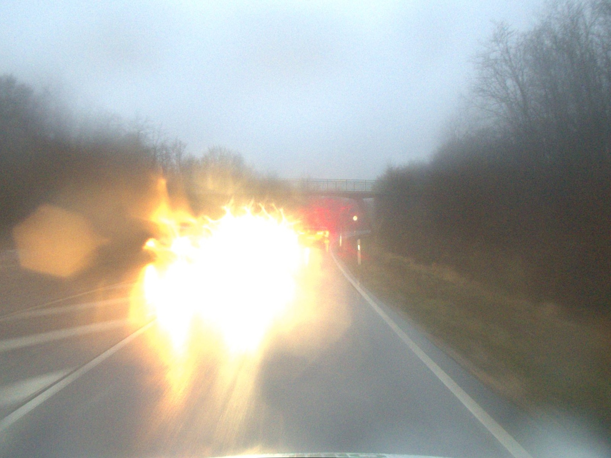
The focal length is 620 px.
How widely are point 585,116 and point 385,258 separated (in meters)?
10.8

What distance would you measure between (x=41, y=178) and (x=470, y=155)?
1036 inches

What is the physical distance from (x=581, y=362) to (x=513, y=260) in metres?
14.0

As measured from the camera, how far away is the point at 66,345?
8.31 m

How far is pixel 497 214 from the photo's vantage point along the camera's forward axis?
25753mm

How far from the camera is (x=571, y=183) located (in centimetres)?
1712

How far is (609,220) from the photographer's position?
12.5m

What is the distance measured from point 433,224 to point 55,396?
27117mm

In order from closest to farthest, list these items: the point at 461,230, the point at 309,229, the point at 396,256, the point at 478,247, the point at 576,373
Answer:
the point at 576,373 → the point at 478,247 → the point at 461,230 → the point at 396,256 → the point at 309,229

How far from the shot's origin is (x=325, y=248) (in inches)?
1480

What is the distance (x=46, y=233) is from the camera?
1296 inches

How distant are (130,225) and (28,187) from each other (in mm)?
10816

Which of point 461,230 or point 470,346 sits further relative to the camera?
point 461,230

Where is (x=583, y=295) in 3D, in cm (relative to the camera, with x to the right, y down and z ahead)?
(680, 156, 1508)

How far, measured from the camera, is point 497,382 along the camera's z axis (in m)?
6.53

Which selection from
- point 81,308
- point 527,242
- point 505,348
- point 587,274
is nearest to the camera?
point 505,348

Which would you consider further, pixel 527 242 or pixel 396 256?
pixel 396 256

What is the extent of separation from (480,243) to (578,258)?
23.4ft

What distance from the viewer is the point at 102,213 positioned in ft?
135

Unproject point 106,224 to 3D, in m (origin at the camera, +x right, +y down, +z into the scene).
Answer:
(-13.95, -0.31, 43.24)

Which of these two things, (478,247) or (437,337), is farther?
(478,247)

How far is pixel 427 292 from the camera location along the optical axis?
47.5 feet

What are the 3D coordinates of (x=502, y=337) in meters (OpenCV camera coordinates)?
(2.84, 1.49, 8.88)
